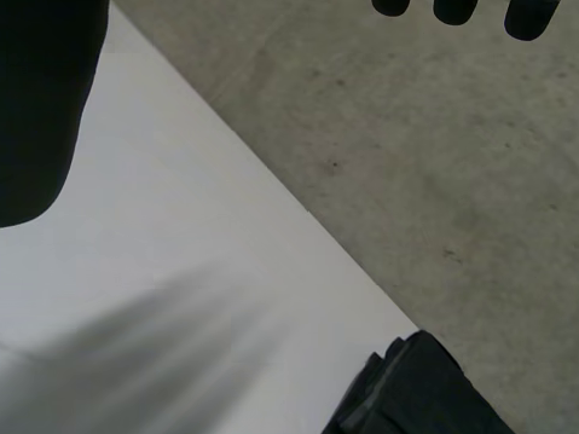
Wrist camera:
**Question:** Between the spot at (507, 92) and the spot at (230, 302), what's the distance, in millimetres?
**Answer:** 453 millimeters.

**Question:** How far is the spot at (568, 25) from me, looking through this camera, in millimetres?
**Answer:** 564 millimeters.

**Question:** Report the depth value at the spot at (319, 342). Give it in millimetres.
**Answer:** 452 millimeters.

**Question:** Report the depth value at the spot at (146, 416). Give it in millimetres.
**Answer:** 275 millimeters.

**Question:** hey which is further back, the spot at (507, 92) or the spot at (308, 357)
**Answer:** The spot at (507, 92).

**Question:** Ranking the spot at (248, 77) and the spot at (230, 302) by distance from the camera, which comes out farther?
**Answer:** The spot at (248, 77).

